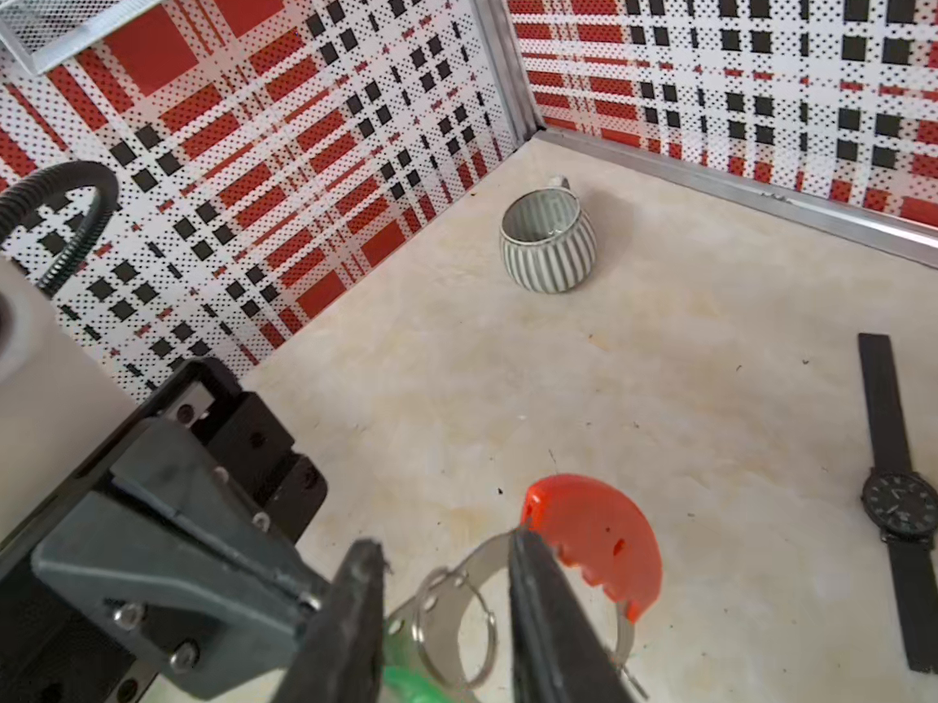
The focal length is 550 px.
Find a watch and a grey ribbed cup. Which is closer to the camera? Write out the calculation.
Watch: at (899, 499), depth ≈ 34.9 cm
Grey ribbed cup: at (551, 272), depth ≈ 55.7 cm
Compare the depths: 34.9 < 55.7
Closer to the camera: watch
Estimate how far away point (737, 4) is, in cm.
51.9
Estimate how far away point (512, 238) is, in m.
0.56
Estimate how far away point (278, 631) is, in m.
0.12
